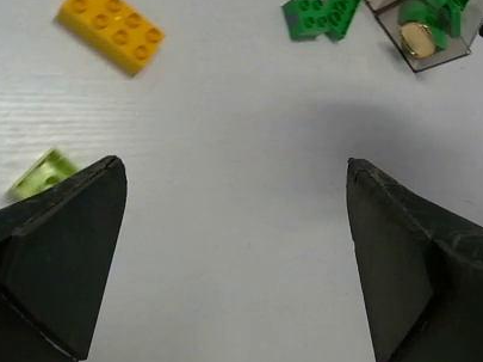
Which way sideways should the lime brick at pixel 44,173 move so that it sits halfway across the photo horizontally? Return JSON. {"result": "right"}
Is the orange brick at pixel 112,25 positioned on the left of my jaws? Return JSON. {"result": true}
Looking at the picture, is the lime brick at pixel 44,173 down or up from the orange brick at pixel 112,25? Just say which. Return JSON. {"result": "down"}
